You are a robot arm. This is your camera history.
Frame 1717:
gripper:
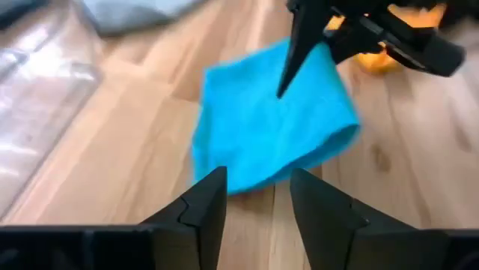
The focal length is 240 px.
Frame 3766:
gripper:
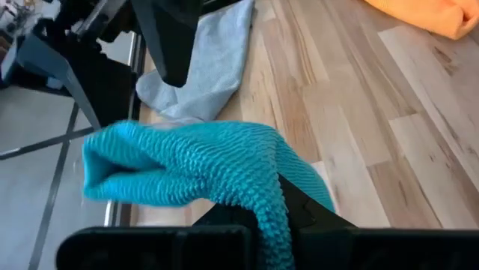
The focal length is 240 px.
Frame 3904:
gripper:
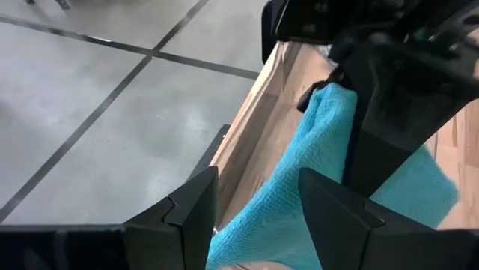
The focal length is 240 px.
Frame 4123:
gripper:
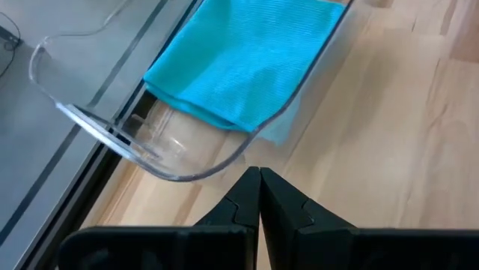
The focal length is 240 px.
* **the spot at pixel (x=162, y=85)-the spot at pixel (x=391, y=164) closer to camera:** The spot at pixel (x=391, y=164)
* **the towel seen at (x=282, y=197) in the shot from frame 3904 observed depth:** 12.0 centimetres
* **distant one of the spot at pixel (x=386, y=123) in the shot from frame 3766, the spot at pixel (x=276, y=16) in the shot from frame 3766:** The spot at pixel (x=276, y=16) in the shot from frame 3766
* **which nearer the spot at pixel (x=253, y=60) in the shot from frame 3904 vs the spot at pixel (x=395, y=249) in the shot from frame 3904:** The spot at pixel (x=395, y=249) in the shot from frame 3904
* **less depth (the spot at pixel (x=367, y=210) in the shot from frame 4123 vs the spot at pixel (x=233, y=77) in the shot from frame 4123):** The spot at pixel (x=367, y=210) in the shot from frame 4123
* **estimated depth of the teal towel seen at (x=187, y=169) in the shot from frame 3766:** 8.4 centimetres
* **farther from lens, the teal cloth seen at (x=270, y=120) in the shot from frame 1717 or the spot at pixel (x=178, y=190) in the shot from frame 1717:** The teal cloth seen at (x=270, y=120) in the shot from frame 1717
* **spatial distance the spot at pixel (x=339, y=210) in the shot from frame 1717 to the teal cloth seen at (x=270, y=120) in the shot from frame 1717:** 17.9 centimetres
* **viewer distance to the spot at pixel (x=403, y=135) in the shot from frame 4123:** 17.3 centimetres
